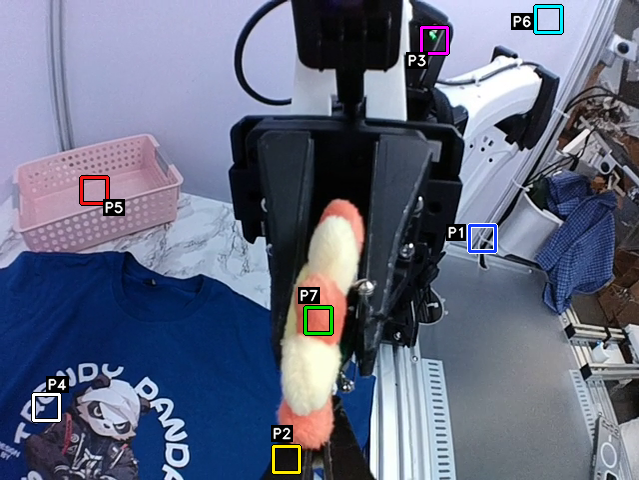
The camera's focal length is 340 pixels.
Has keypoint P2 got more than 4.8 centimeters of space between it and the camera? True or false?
True
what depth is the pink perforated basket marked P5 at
Approximately 57.8 centimeters
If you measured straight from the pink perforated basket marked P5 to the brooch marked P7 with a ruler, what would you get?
Approximately 68.9 centimeters
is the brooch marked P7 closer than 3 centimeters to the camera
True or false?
False
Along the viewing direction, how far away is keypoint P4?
Approximately 28.2 centimeters
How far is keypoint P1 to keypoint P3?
Approximately 66.3 centimeters
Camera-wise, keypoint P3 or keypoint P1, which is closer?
Keypoint P3
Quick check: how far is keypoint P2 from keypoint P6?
Approximately 70.6 centimeters
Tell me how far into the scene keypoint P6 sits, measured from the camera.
Approximately 42.6 centimeters
